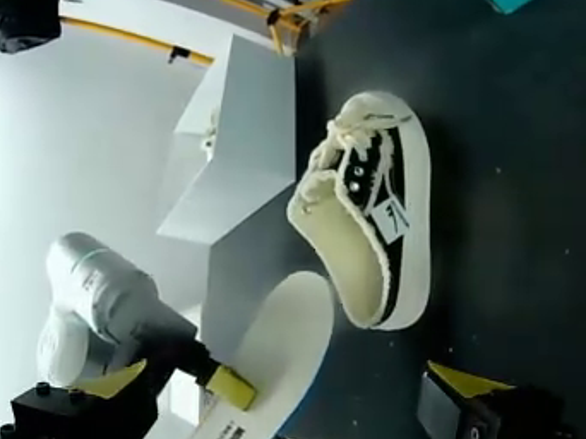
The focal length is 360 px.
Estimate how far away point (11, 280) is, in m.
1.221
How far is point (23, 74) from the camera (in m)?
1.362
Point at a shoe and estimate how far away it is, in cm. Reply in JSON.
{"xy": [358, 206], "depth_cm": 29.5}
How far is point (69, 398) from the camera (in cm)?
7.3
